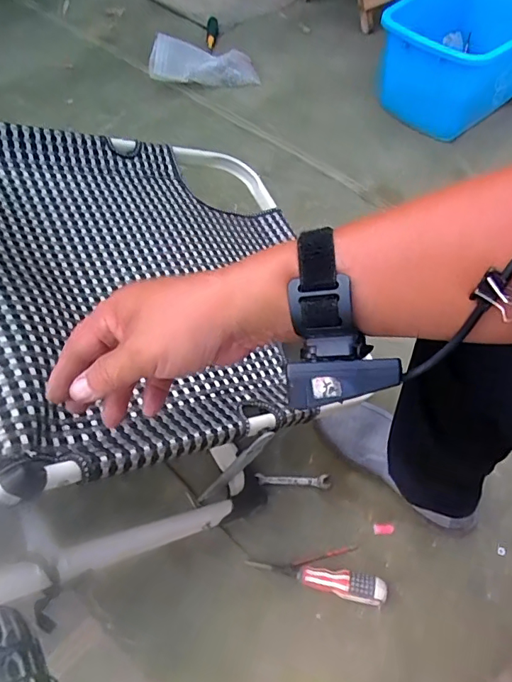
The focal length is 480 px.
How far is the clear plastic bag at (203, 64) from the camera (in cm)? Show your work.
Edges: (150, 54), (259, 78)
Real size across the view: about 29.1 cm
Size in pixels = sqrt((259 - 150)^2 + (78 - 54)^2) = 112 px
Distance from the camera = focal length * real size / size in pixels = 480 * 29.1 / 112 = 124.7 cm
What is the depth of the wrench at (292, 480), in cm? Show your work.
Edges: (257, 480), (331, 482)
Real size across the view: about 11.1 cm
Size in pixels = sqrt((331 - 257)^2 + (482 - 480)^2) = 74 px
Distance from the camera = focal length * real size / size in pixels = 480 * 11.1 / 74 = 72.0 cm
